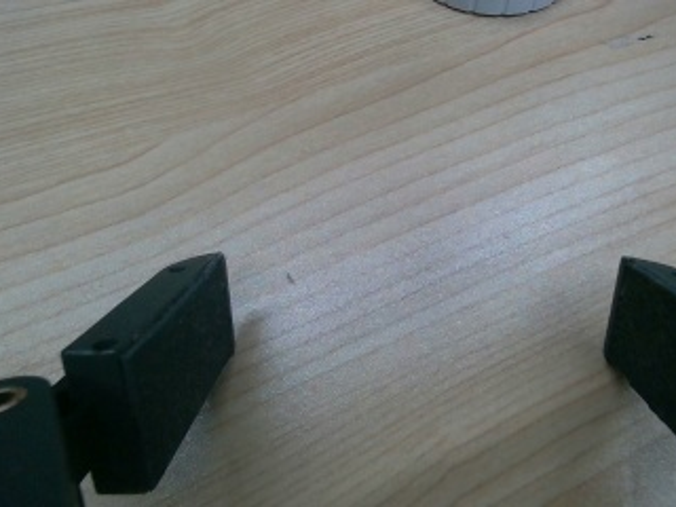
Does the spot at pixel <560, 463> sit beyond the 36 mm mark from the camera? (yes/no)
Yes.
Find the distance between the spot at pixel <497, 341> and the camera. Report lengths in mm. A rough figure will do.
About 99 mm.
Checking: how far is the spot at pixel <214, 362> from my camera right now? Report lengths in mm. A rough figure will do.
About 83 mm.
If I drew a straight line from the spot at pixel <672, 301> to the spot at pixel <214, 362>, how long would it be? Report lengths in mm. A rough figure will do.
About 76 mm.
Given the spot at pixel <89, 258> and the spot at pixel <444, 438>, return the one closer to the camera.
The spot at pixel <444, 438>.
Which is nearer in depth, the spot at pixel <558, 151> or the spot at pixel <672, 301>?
The spot at pixel <672, 301>.
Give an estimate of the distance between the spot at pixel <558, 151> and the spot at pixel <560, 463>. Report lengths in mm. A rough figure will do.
About 80 mm.
